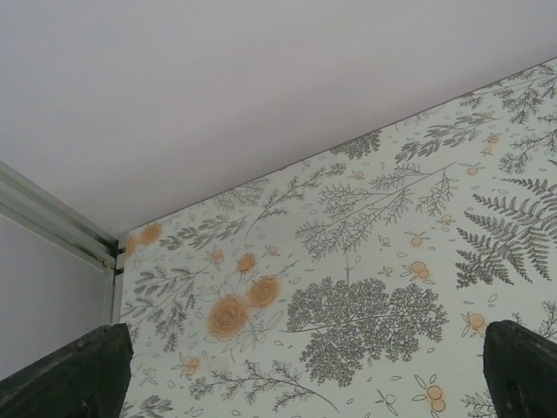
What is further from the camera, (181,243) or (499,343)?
(181,243)

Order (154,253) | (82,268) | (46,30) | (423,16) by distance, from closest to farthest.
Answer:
(46,30) → (423,16) → (154,253) → (82,268)

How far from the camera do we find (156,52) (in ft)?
1.062

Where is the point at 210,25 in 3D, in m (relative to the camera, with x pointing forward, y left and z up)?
(0.312, 0.056, 0.151)

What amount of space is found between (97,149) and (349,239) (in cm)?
26.8

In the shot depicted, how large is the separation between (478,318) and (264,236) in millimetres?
206

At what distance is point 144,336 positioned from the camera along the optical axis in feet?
1.228

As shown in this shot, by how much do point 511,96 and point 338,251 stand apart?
237mm

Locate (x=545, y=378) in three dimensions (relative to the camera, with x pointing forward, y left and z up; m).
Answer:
(0.069, -0.051, -0.033)

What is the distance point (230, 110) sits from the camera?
1.243 feet

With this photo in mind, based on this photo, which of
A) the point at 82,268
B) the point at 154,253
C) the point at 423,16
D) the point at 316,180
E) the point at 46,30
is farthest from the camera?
the point at 82,268

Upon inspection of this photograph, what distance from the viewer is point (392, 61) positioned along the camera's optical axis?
36.4cm

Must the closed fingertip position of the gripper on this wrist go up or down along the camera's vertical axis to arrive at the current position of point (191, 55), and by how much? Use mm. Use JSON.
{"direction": "up", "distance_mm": 168}

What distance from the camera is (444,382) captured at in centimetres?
25.7

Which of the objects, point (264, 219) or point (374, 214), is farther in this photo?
point (264, 219)

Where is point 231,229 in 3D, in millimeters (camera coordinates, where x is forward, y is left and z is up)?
(407, 49, -22)

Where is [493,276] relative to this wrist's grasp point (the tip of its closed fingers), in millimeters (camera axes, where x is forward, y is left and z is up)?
(187, -159, -18)

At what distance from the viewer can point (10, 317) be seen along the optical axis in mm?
362

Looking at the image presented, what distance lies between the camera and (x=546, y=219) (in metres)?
0.289

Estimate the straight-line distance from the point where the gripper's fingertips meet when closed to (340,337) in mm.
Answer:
223

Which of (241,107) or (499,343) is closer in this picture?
(499,343)

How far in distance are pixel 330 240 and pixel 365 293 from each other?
0.063 metres

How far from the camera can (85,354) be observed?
78mm

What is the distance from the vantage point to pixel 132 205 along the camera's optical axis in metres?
0.458

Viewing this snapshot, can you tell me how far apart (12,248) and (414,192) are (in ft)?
1.311

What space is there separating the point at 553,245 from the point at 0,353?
1.543 feet

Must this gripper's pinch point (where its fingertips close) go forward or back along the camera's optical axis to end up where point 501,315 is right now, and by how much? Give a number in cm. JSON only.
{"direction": "forward", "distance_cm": 17.0}
